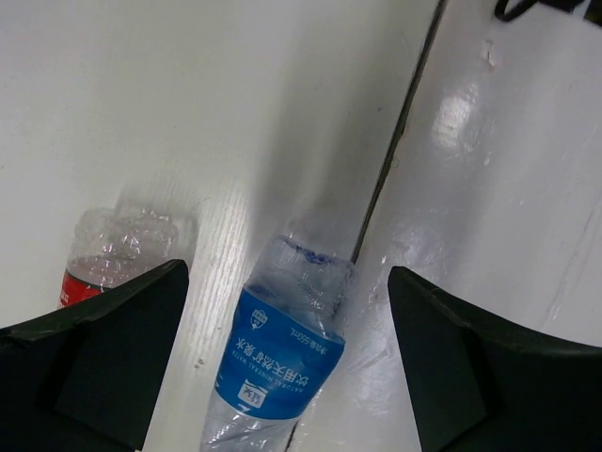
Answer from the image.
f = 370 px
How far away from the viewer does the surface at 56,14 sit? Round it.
0.25 meters
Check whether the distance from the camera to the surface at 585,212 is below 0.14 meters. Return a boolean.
False
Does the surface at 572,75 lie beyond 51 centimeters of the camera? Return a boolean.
False
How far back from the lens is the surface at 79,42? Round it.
0.25 meters
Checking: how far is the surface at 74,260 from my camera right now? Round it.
0.22 meters
